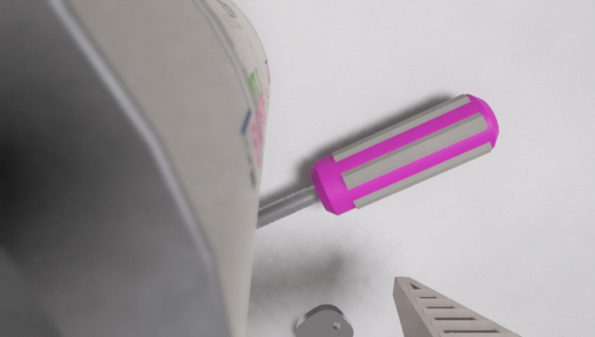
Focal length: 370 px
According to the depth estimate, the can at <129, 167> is 1.4 cm from the camera.
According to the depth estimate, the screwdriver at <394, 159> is 11.9 cm from the camera.
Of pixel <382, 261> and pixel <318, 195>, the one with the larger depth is pixel <382, 261>.
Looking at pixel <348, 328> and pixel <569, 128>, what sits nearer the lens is pixel <569, 128>.
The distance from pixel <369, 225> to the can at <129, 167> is 14.4 cm.
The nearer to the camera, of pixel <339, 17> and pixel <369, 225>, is pixel <339, 17>.
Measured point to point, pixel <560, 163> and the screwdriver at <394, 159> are 7.7 cm apart.
